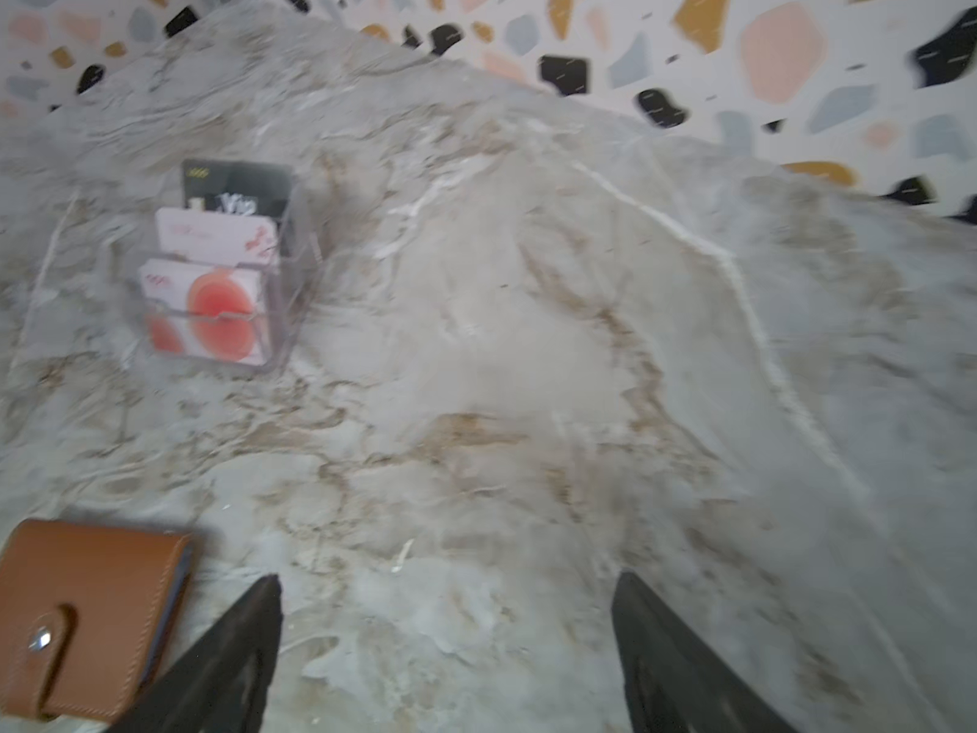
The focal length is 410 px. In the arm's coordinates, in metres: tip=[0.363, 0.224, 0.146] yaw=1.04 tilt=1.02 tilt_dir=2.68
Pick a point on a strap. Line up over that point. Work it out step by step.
Strap: at (39, 650)
Where the gripper would land: (471, 613)
Offset right in the picture ≈ -0.211 m
Offset up in the picture ≈ -0.014 m
Picture right, in the arm's axes = (cos(yaw), sin(yaw)) = (cos(1.04), sin(1.04)) = (0.506, 0.862)
Picture up, in the arm's axes = (-sin(yaw), cos(yaw)) = (-0.862, 0.506)
Move = offset right × picture right + offset up × picture up = -0.211 × (0.506, 0.862) + (-0.014) × (-0.862, 0.506) = (-0.095, -0.189) m
New position = tip + move = (0.363, 0.224) + (-0.095, -0.189) = (0.268, 0.035) m
Distance to move = √((-0.095)² + (-0.189)²) = 0.212 m
Lined up before moving (within 0.02 m)? 0.212 ≥ 0.02, so no
